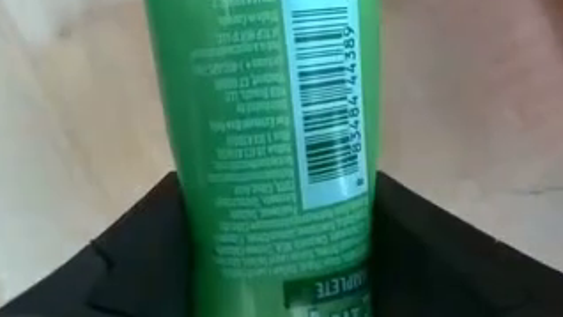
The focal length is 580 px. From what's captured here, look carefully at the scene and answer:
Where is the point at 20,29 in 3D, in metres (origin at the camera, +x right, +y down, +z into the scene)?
(-0.076, -0.037, 0.159)

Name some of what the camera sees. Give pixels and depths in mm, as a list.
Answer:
- bright green small bottle [261, 71]: 80 mm

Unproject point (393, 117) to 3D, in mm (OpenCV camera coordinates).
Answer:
(31, -12, 164)

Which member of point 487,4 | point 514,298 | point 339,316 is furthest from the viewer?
point 487,4

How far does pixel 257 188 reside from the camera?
0.084m

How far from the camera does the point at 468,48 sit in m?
0.161

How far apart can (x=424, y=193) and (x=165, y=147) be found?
75mm

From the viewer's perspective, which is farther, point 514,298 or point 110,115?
point 110,115

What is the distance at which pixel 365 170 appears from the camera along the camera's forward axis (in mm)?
90

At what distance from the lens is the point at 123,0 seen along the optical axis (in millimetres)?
157

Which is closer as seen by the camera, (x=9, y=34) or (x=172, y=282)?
(x=172, y=282)

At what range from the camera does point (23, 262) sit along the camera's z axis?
173 millimetres

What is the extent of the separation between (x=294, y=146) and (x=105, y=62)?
9.7cm

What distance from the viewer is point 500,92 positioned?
0.163 m

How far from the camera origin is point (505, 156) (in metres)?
0.167

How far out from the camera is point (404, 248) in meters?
0.088
